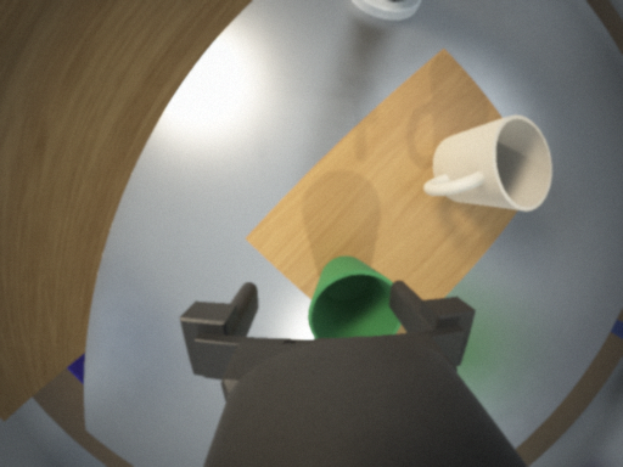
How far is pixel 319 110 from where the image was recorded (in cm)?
23.6

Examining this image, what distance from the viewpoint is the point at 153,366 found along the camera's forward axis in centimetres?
29.5

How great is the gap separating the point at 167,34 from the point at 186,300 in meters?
0.468

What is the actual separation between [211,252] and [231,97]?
170mm

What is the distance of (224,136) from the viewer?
0.792 feet

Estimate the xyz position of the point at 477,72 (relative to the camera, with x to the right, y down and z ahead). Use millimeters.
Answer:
(206, -200, 221)

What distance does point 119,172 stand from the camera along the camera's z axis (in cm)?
45.0

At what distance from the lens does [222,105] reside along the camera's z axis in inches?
9.26

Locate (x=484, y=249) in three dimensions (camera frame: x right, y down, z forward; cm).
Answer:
(21.2, 2.0, 25.8)

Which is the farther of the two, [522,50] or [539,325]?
[539,325]

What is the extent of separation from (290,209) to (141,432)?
0.576 m

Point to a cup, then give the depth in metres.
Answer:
(351,302), 0.261 metres

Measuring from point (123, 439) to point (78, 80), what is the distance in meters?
0.768

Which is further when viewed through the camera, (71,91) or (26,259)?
(26,259)

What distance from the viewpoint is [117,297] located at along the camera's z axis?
0.907 ft

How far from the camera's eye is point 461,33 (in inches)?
8.31

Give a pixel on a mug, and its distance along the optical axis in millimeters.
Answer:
(477, 156), 161 millimeters

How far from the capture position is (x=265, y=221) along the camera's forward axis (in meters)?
0.256
